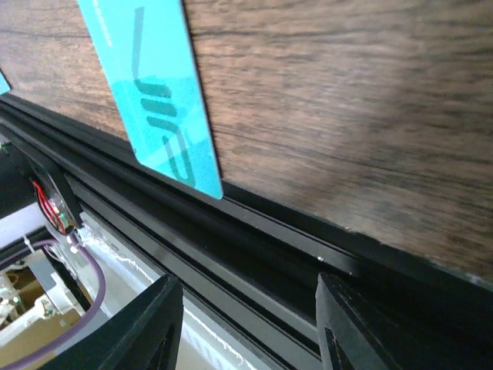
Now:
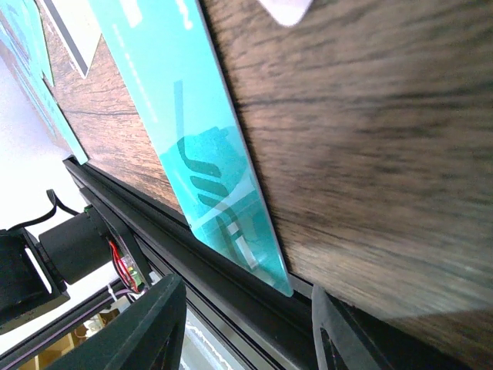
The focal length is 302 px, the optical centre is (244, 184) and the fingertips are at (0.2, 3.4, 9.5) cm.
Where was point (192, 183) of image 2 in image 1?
[143, 106]
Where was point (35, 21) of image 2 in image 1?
out of view
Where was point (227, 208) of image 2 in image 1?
[175, 127]
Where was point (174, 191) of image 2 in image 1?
[121, 117]
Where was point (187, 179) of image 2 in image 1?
[138, 103]
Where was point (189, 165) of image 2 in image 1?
[141, 88]
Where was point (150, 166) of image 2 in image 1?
[97, 93]
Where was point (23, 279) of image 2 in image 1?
out of view
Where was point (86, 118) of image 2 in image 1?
[16, 39]
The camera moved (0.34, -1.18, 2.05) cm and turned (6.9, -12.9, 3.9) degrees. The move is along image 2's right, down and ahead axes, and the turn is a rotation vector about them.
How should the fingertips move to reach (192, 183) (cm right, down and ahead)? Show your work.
Match in image 1: (143, 106)
Lens distortion: small
With the camera's turn undone = (143, 106) rotated by (-6.9, 12.9, -3.9) degrees = (212, 151)
Shift in y = 151 - 183 = -32 px
Pixels from centre = 151 - 184 = -33 px
Depth = (focal length * move down - pixels from centre * move ahead) / shift = (302 * (-1.18) - (-33) * 2.05) / (-32) = (-356.36 - (-67.65)) / (-32) = -288.71 / (-32) = 9.0 cm
Right of the camera = (x - centre x) * depth / focal length = (192 - 244) * 9.0 / 302 = -1.5 cm
Down from the camera = (y - centre y) * depth / focal length = (183 - 184) * 9.0 / 302 = 0.0 cm
Offset = (right, down, depth) - fingertips = (-1.5, 0.0, 9.0) - (0.2, 3.4, 9.5) = (-1.7, -3.4, -0.5) cm
Is that point where the fingertips would close? no
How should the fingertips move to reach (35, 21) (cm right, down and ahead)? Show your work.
Match in image 1: out of view, so can't triangulate
Depth: about 15.1 cm
Right of the camera: about -10.6 cm
Down from the camera: about -8.3 cm
Offset = (right, down, depth) - fingertips = (-10.6, -8.3, 15.1) - (0.2, 3.4, 9.5) = (-10.8, -11.7, 5.6) cm
Is that point where the fingertips would close? no
